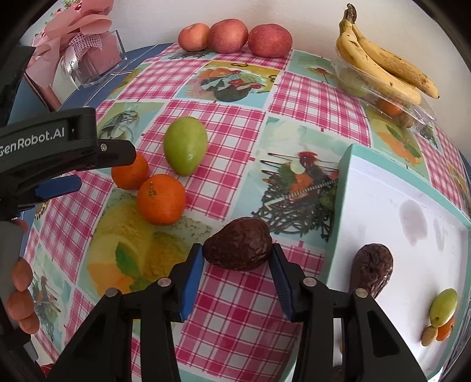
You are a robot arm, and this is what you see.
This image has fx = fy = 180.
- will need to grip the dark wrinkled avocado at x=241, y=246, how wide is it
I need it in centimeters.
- roughly 4.0 cm
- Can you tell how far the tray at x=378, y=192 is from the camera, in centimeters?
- roughly 13.4 cm
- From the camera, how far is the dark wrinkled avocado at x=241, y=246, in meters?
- roughly 0.102 m
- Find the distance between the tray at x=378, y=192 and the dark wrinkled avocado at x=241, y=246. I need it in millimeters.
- roughly 143 mm
